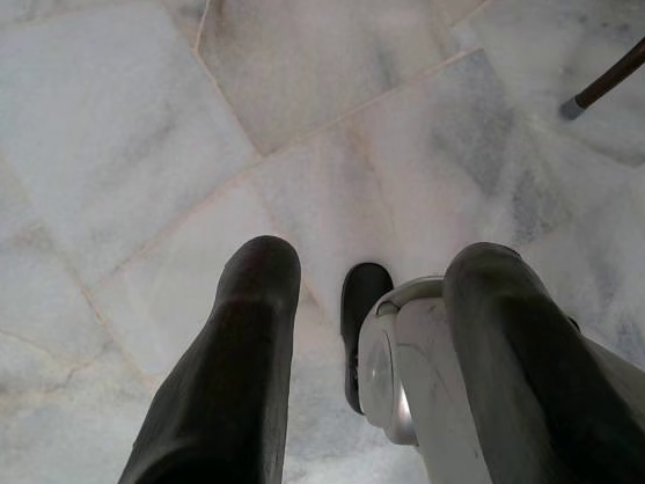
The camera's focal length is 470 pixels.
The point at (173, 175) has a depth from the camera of 24.9 inches.
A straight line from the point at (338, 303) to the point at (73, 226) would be 14.4 inches long.
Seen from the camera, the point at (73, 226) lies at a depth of 24.9 inches.
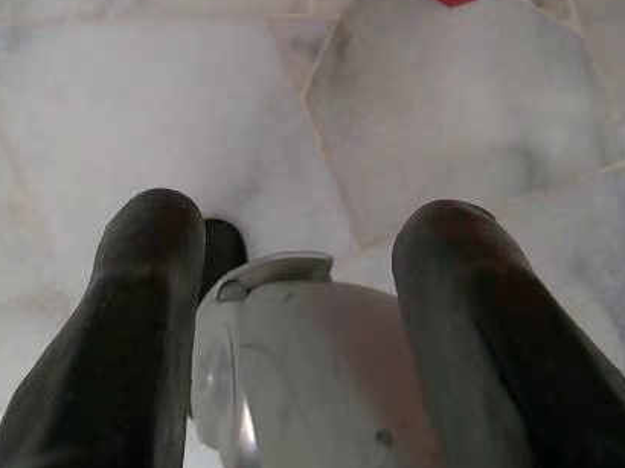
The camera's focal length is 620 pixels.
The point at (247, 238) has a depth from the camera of 24.6 inches.
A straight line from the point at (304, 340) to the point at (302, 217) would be 17.9 inches long.
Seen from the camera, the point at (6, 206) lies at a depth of 22.9 inches.
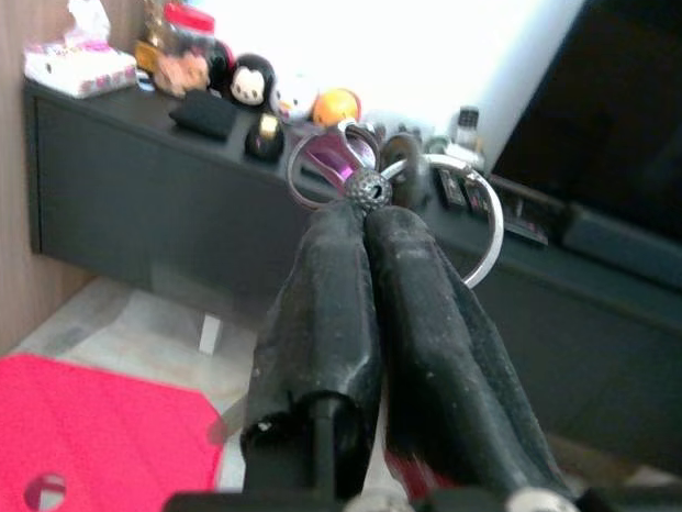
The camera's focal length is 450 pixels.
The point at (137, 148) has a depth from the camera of 30.0 inches.
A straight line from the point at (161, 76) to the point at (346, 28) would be 16.5 inches long.
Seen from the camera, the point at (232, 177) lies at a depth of 30.5 inches.
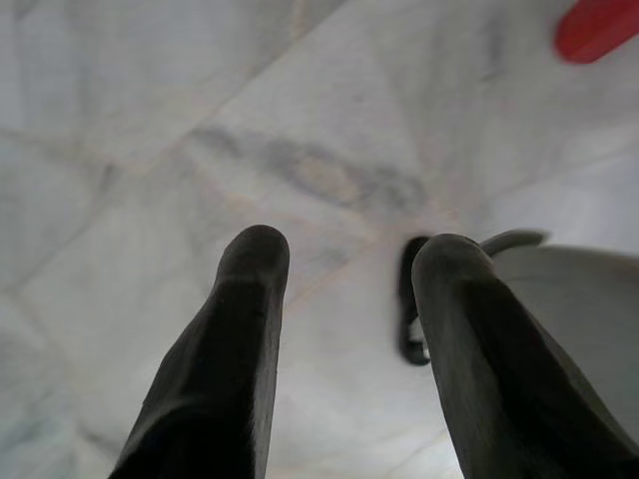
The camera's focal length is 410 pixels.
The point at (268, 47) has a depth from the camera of 25.7 inches.
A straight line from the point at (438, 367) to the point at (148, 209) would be 26.6 inches long.
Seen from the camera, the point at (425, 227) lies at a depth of 25.1 inches.
